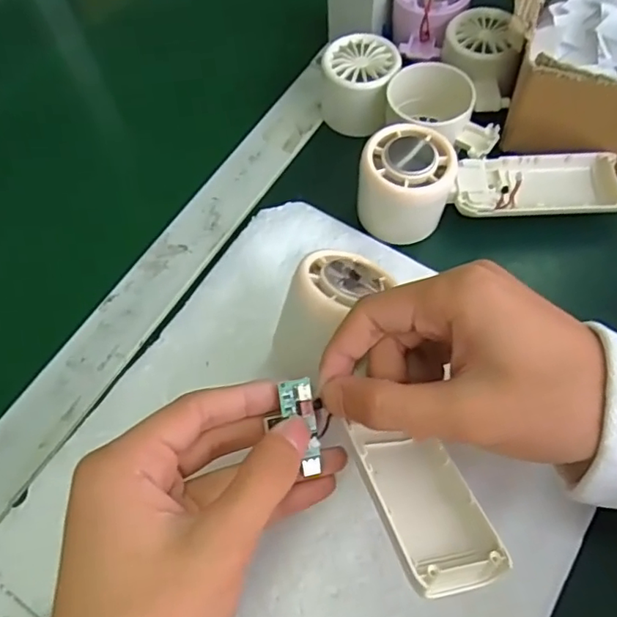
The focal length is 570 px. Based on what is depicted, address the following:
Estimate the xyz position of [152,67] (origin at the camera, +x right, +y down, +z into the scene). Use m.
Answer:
(-0.234, -0.362, 0.856)

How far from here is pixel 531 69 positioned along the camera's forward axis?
1.106 ft

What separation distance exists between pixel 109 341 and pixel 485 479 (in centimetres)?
23.1

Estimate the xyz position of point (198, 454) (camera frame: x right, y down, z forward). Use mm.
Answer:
(-46, 61, 237)

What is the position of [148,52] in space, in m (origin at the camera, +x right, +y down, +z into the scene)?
(-0.237, -0.379, 0.842)

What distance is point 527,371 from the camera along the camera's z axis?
0.211 meters

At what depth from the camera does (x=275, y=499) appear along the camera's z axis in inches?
8.28

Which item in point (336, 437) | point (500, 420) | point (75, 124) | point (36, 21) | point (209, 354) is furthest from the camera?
point (75, 124)

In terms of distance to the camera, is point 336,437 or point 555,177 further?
point 555,177

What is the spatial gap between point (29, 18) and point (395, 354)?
2.350ft

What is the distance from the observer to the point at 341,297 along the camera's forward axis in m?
0.270

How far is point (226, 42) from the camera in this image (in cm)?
88.5

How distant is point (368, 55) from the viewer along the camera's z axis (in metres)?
0.392

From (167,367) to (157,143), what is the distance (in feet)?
2.201

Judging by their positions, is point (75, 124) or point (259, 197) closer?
point (259, 197)

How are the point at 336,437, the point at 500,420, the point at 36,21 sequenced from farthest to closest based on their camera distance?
the point at 36,21, the point at 336,437, the point at 500,420

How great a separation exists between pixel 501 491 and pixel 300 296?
14.1 cm

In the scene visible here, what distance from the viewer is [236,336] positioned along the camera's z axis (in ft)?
1.105

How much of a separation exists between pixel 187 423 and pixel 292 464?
45mm

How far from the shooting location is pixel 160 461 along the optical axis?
0.692 ft

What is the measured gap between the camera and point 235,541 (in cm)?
19.7

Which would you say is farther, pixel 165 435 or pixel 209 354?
pixel 209 354

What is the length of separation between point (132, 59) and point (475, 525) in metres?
0.823
